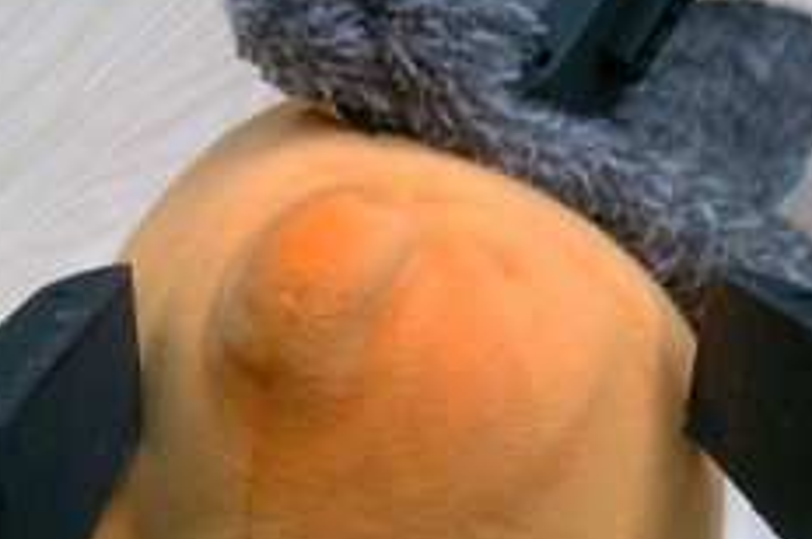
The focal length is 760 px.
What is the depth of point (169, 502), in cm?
8.8
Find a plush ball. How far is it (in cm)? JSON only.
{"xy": [418, 498], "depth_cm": 8.1}
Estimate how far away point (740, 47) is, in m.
0.147
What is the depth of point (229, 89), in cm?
31.0
